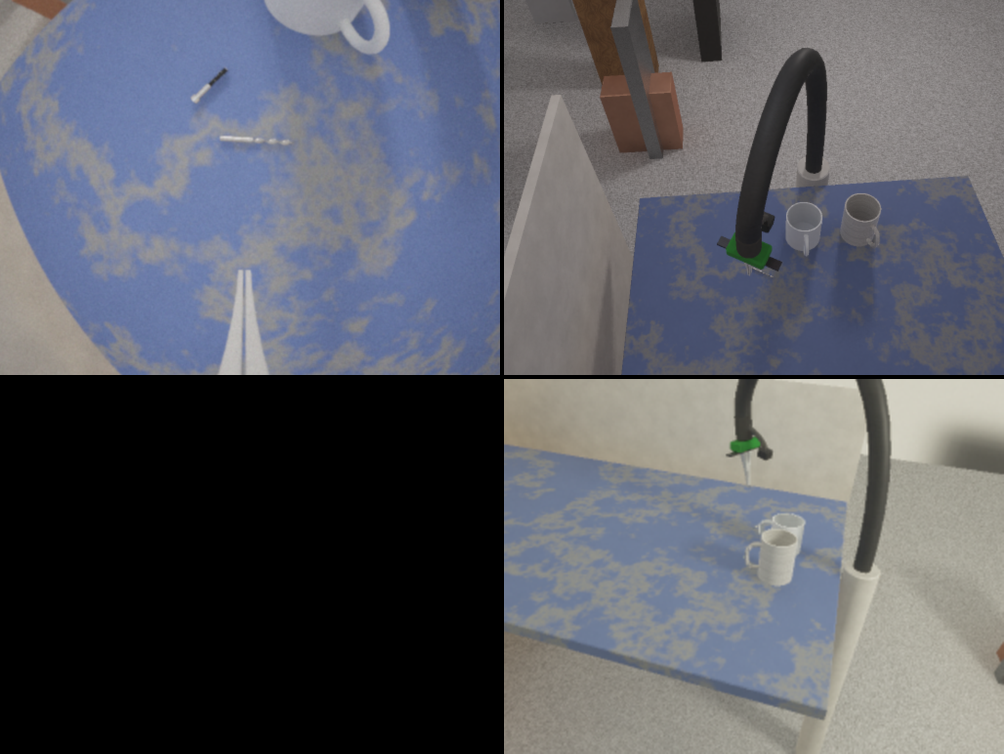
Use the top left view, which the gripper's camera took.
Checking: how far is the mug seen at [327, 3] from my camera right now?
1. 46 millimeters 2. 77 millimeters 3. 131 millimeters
3. 131 millimeters
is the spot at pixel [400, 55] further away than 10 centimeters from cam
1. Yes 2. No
1. Yes
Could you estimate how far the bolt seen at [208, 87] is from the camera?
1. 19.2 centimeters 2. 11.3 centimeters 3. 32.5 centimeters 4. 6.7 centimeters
1. 19.2 centimeters
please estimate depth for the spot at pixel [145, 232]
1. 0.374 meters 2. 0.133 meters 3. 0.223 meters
3. 0.223 meters
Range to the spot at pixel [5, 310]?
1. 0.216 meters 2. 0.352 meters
1. 0.216 meters
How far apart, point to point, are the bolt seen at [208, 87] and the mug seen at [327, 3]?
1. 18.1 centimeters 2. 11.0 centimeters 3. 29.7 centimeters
2. 11.0 centimeters
